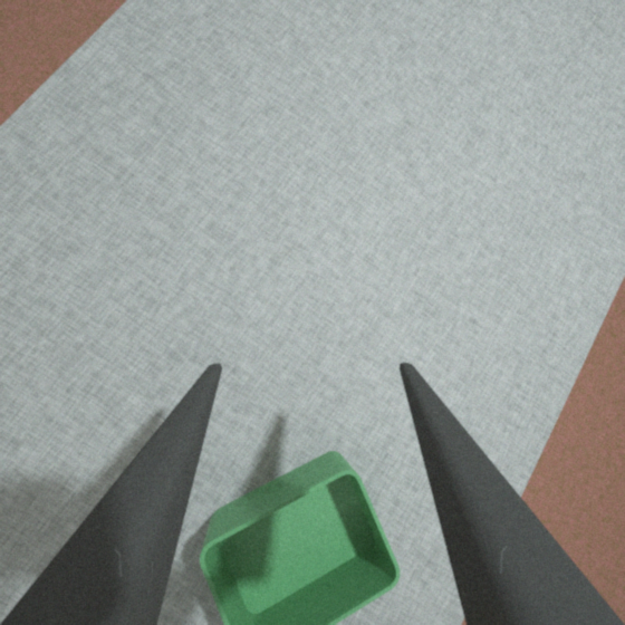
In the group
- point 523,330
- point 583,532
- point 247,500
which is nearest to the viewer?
point 247,500

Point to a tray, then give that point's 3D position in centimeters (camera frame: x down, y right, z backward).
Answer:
(299, 549), at (17.6, -1.0, -25.3)

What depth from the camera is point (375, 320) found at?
0.287 meters

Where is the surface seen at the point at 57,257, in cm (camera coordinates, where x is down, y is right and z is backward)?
(-4.1, -19.0, -25.4)

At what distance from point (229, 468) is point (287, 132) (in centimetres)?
27.8

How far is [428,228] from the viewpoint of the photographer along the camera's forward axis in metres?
0.305

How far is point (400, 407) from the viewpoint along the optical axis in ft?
0.922

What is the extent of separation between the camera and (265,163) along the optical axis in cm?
28.8

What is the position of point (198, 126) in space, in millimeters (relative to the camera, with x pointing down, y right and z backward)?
(-154, -95, -283)

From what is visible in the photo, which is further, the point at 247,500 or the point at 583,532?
the point at 583,532

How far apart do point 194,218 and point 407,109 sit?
21.9 cm

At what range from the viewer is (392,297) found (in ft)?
0.956

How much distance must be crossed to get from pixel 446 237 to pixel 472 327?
8.4 centimetres

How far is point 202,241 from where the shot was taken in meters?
0.272

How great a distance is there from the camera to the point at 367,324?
0.285 m

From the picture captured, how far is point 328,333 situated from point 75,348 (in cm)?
18.9

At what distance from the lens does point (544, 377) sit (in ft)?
1.001

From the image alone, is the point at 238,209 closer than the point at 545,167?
Yes
